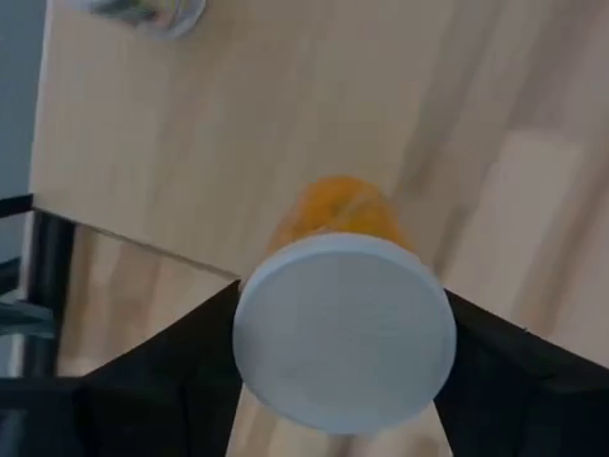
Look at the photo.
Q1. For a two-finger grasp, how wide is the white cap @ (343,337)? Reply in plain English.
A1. 0.043 meters, roughly.

